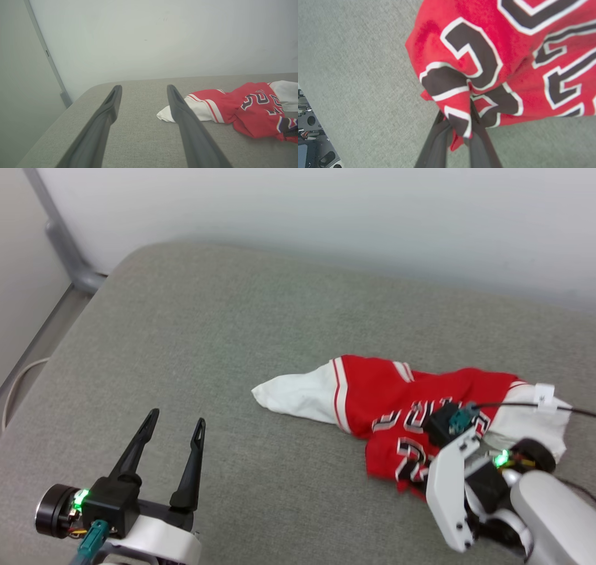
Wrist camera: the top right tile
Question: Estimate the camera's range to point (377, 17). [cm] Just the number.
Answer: 15.9

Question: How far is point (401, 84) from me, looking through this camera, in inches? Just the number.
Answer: 5.8

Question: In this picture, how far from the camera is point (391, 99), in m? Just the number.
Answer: 0.149

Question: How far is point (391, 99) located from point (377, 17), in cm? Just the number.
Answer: 8.4

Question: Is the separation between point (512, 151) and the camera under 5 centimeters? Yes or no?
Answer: No

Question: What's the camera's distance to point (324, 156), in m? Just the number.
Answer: 0.384

